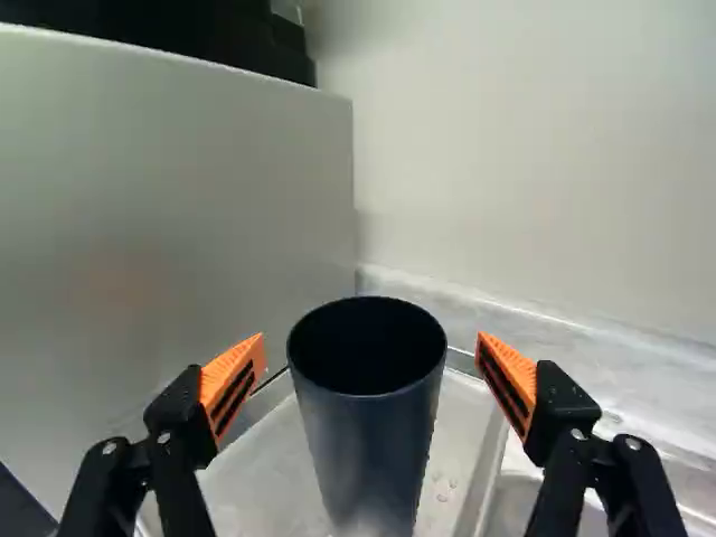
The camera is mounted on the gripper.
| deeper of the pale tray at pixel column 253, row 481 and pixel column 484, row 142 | pixel column 484, row 142 |
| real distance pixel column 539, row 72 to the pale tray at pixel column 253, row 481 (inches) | 18.6 |
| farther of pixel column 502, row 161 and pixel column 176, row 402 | pixel column 502, row 161 |
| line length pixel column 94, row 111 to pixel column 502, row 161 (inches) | 13.7 |
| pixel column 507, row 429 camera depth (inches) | 10.1 |
